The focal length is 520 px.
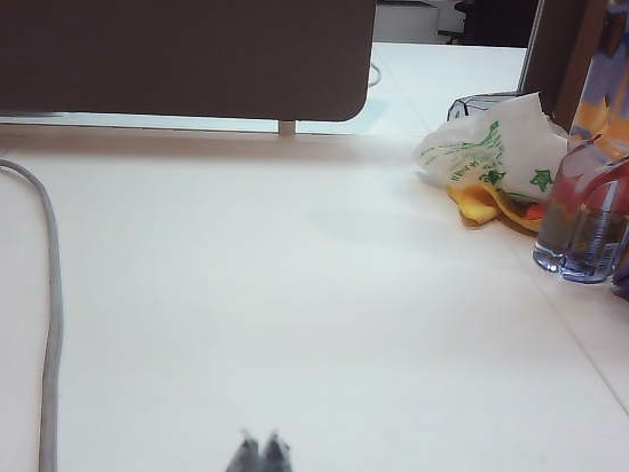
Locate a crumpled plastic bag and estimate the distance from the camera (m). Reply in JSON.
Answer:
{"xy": [484, 147], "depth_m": 0.483}

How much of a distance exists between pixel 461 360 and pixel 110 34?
525 millimetres

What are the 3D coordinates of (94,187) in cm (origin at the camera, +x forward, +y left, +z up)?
(52.9, 22.4, 4.9)

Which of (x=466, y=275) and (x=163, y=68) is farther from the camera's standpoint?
(x=163, y=68)

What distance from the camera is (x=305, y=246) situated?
445 millimetres

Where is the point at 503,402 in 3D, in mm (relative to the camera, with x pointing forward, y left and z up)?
(301, -109, -96)

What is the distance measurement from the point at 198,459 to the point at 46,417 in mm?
89

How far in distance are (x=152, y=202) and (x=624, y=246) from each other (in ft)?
1.34

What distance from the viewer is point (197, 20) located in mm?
591

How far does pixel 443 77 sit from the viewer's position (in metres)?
1.02

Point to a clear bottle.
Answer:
(598, 193)

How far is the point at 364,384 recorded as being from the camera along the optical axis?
0.31m

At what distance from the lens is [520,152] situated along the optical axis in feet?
1.49

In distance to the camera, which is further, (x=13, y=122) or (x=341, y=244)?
(x=13, y=122)

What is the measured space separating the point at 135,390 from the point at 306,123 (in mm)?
509

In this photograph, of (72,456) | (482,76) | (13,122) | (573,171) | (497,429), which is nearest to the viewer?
(72,456)

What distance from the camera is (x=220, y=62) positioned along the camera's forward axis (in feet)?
2.03

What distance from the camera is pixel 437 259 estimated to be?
1.426 feet

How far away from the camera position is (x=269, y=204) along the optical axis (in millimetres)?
513
